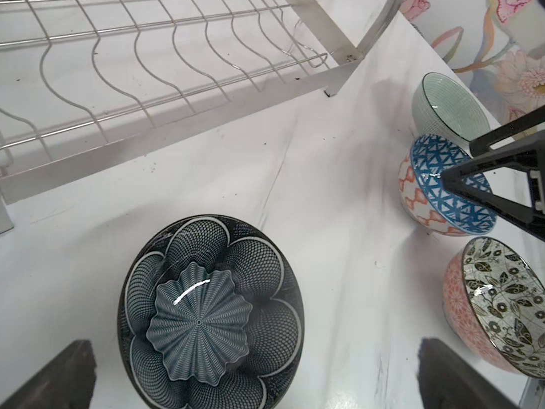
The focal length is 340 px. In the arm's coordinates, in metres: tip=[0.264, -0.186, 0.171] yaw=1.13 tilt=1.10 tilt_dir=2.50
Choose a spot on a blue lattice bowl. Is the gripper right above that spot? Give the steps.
Blue lattice bowl: pixel (210, 303)
Going straight down, the gripper lands at: (172, 391)
Error right in the picture ≈ 0.025 m
Error up in the picture ≈ 0.052 m
Picture right, in the arm's axes = (cos(yaw), sin(yaw)) = (cos(1.13), sin(1.13)) = (0.427, 0.904)
Picture up, in the arm's axes = (-sin(yaw), cos(yaw)) = (-0.904, 0.427)
Move = error right * picture right + error up * picture up = 0.025 * (0.427, 0.904) + 0.052 * (-0.904, 0.427) = (-0.036, 0.045) m
New position = tip + move = (0.264, -0.186) + (-0.036, 0.045) = (0.228, -0.141) m
Distance to move = sqrt((-0.036)^2 + 0.045^2) = 0.058 m
Lined up (within 0.02 m)? 0.058 >= 0.02, so no
